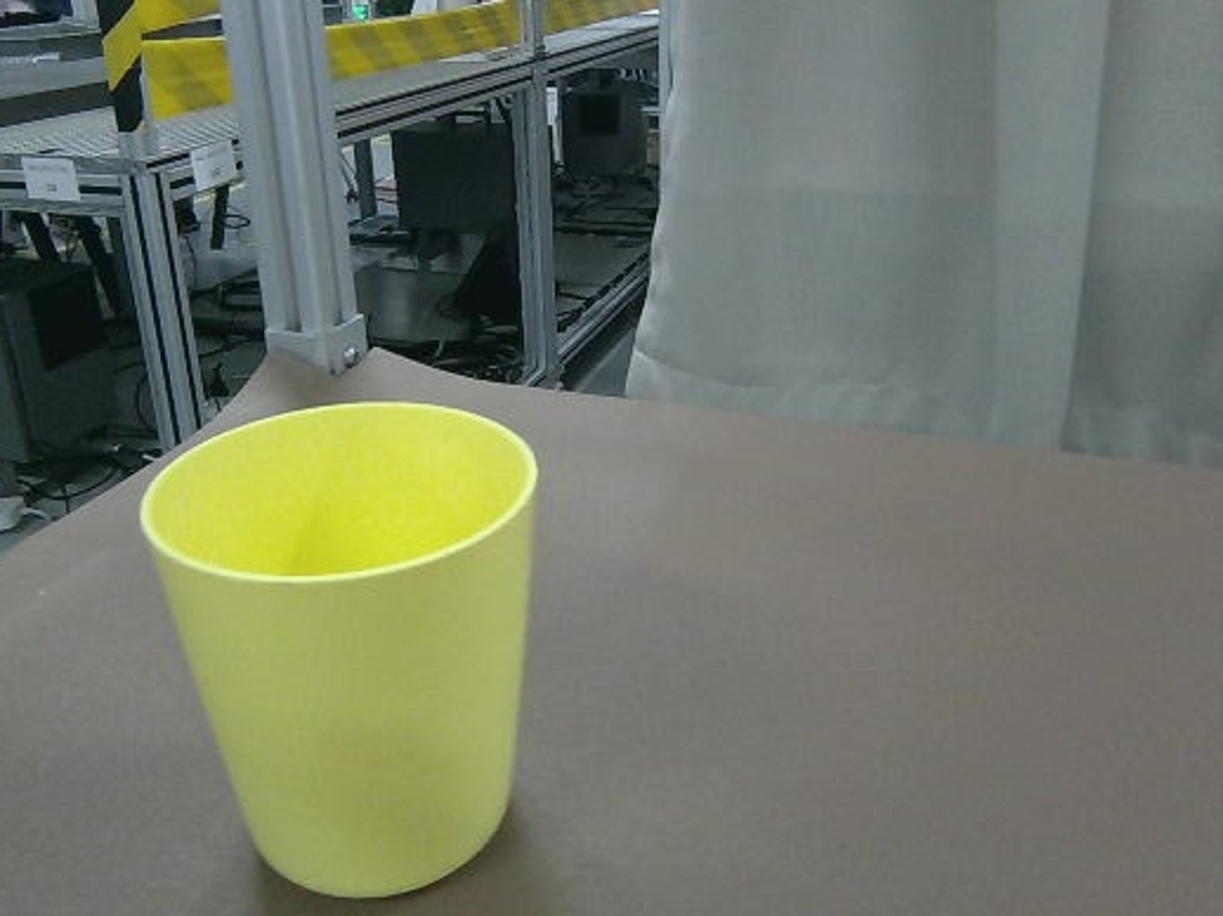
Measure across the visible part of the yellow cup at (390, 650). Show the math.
Real size ~ 6.7 cm
Edge pixels: (185, 650), (522, 650)
Size in pixels = 522 - 185 = 337 px
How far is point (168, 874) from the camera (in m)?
0.24
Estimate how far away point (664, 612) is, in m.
0.33
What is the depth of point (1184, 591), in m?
0.33
